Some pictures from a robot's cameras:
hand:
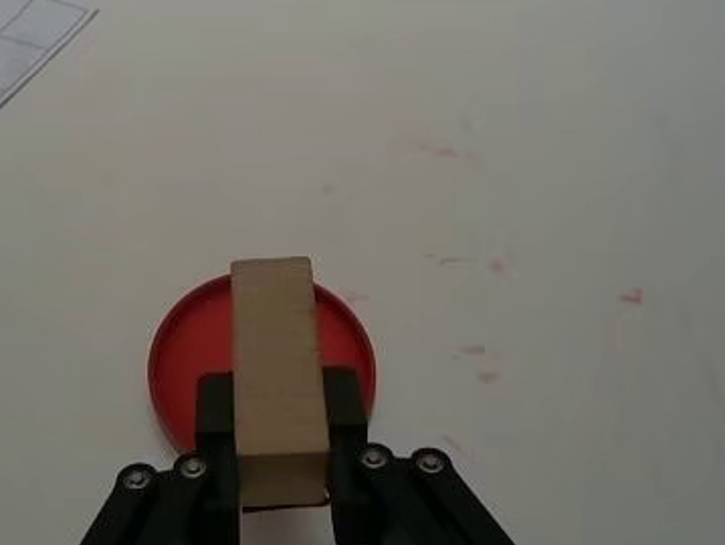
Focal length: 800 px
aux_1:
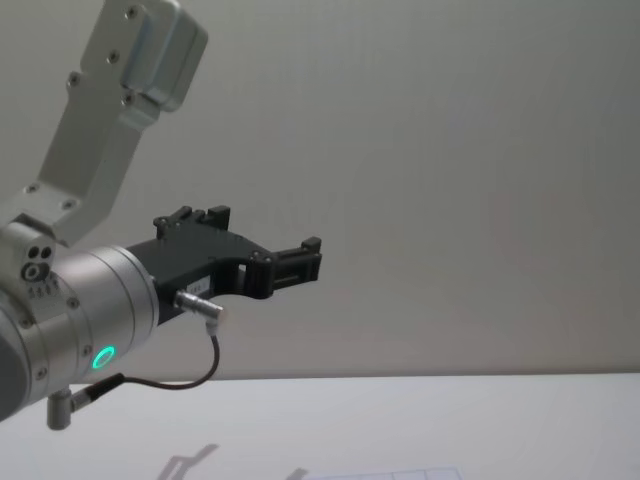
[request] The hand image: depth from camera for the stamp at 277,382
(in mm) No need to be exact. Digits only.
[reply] 163
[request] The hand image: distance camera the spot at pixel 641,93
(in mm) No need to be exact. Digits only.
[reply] 339
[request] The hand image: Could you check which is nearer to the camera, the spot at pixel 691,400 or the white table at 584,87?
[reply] spot at pixel 691,400
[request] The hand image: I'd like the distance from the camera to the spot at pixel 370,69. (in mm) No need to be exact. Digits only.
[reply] 328
